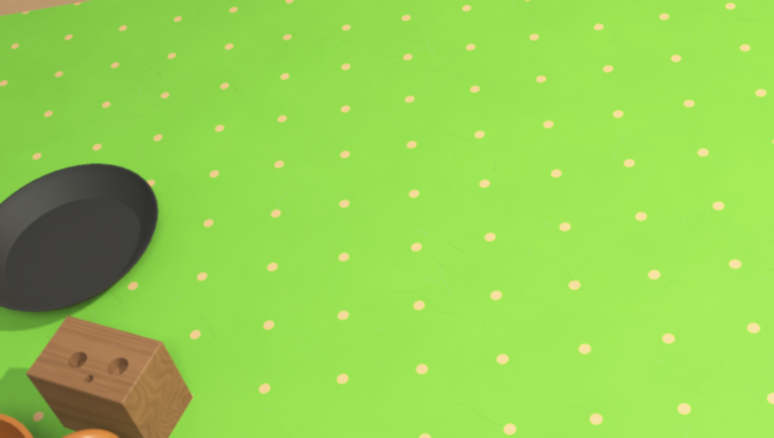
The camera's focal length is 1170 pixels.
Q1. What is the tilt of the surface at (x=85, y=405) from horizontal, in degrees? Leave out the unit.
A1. 90

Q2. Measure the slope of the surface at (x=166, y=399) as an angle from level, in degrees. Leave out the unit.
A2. 90

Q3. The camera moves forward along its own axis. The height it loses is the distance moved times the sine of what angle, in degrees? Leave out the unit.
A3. 46

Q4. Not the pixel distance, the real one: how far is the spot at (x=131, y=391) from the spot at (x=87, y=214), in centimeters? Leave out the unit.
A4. 21.2

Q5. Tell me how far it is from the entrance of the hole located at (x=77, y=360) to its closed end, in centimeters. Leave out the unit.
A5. 0.9

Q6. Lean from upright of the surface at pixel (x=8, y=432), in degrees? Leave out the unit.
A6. 0

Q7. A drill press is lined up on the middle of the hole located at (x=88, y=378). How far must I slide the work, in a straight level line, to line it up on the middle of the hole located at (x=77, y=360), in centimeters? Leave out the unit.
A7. 1.7

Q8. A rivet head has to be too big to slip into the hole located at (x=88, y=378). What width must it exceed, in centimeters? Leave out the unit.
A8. 0.5

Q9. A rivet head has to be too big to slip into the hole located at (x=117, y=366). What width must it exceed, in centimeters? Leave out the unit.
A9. 1.2

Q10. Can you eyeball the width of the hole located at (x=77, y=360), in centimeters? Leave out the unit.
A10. 1.1

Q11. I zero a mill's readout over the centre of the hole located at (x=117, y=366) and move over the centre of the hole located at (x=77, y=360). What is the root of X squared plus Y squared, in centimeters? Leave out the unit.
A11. 2.6

